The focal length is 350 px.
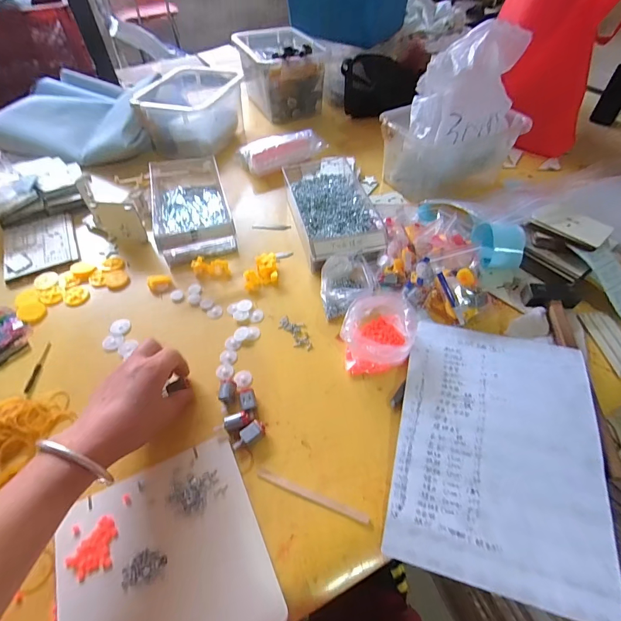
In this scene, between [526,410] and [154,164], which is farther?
[154,164]

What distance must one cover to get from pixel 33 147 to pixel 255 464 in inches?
36.77

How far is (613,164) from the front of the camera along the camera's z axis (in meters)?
0.755

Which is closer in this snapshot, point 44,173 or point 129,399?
point 129,399

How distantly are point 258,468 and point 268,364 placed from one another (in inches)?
5.06

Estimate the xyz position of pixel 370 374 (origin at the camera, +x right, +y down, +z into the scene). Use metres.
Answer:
(0.076, 0.081, 0.446)

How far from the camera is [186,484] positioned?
36.1 centimetres

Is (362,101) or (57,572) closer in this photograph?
(57,572)

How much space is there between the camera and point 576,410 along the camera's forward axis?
396 mm

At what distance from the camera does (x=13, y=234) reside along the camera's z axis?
0.644 metres

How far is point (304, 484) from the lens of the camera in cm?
36.6

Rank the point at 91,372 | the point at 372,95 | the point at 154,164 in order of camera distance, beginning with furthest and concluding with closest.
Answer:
the point at 372,95 > the point at 154,164 > the point at 91,372

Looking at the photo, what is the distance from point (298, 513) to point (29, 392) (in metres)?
0.367

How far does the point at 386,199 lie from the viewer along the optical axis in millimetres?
695

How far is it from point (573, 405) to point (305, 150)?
0.671 meters

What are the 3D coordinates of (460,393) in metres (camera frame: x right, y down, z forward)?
(0.176, 0.098, 0.412)

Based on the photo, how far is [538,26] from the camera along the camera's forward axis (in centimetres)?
64.1

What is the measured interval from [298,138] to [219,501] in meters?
0.708

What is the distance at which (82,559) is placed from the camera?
32.5 centimetres

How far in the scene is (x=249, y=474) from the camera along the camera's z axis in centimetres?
37.0

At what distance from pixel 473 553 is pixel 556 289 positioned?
391 mm

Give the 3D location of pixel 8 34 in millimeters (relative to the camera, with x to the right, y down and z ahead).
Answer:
(-987, -903, 1145)

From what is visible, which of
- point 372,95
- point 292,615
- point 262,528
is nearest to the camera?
point 292,615
